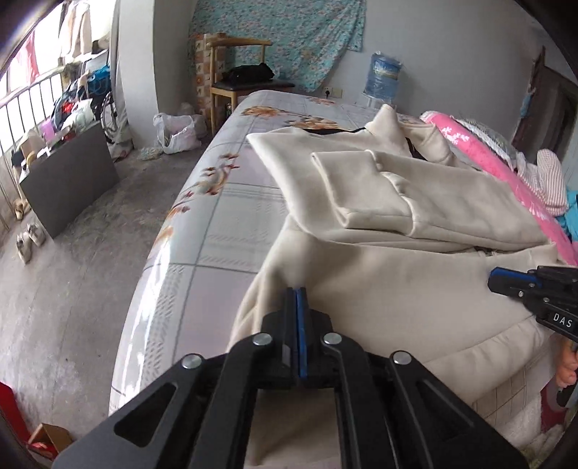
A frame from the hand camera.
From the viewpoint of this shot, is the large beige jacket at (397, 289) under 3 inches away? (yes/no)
No
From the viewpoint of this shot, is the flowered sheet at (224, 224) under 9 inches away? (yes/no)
Yes
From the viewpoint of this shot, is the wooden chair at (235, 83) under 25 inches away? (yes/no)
No
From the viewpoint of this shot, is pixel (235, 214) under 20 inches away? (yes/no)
Yes
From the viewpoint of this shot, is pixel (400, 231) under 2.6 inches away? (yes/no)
No
